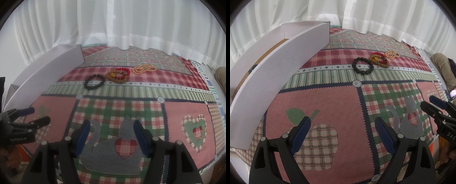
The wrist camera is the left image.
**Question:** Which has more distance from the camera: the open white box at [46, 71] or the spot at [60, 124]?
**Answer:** Farther: the open white box at [46, 71]

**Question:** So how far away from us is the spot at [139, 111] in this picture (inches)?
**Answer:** Its depth is about 8.1 in.

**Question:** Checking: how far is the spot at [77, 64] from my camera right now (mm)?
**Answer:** It's roughly 365 mm from the lens.

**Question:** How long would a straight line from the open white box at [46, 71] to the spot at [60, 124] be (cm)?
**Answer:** roughly 22.2 cm

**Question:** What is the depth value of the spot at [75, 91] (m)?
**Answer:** Its depth is about 0.272 m.

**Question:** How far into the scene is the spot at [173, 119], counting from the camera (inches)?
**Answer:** It's 7.0 in away.

